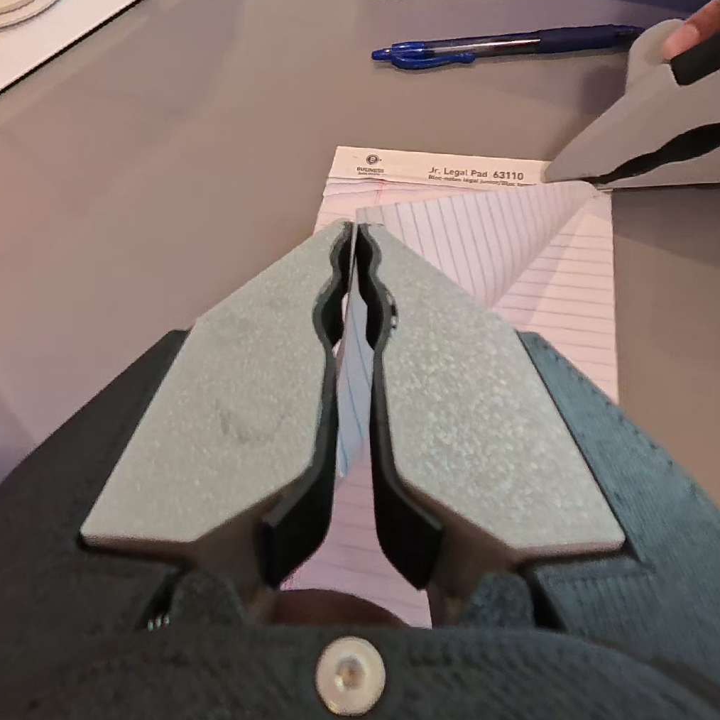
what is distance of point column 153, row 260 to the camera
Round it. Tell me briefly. The depth is 10 in.
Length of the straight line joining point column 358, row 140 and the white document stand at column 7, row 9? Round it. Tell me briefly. ~11 in
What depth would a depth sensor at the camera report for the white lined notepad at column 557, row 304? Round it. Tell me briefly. It's 9 in away.
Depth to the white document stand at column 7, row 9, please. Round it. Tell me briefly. It's 14 in away.
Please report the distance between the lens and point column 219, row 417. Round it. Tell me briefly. Around 3 in.
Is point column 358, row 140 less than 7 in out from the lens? No
